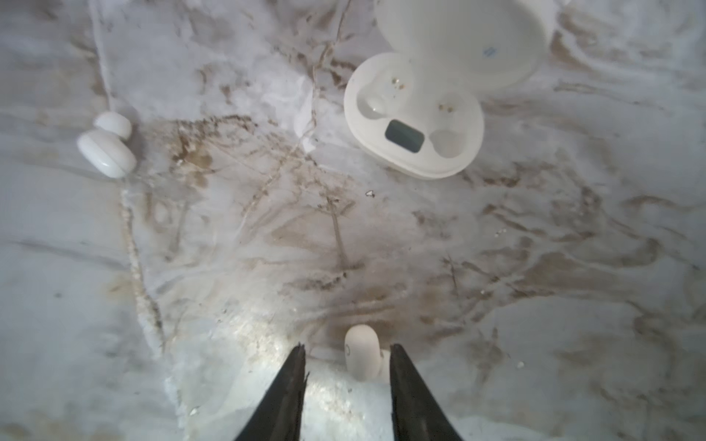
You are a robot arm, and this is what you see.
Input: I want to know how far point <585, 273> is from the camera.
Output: 11.7 centimeters.
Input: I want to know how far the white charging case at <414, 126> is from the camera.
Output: 10.0 centimeters.
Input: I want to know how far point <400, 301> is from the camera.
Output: 11.7 centimeters.
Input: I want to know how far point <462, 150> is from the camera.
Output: 10.1 centimeters.
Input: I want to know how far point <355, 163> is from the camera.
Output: 11.8 centimeters.
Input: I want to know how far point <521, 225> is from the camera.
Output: 11.7 centimeters.
